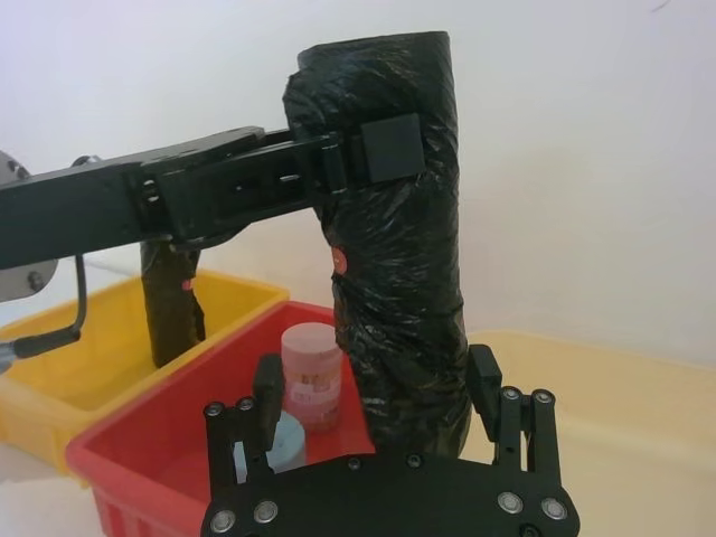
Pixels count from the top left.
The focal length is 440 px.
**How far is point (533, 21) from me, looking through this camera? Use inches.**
Looks like 14.3 in.

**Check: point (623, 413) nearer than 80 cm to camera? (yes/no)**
yes

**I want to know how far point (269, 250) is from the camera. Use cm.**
Roughly 56.1 cm from the viewpoint.

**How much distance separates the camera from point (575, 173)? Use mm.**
Depth: 397 mm.

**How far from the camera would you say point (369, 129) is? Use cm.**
It's roughly 12.3 cm from the lens.

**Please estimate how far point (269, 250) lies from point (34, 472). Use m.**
I'd say 0.322 m.

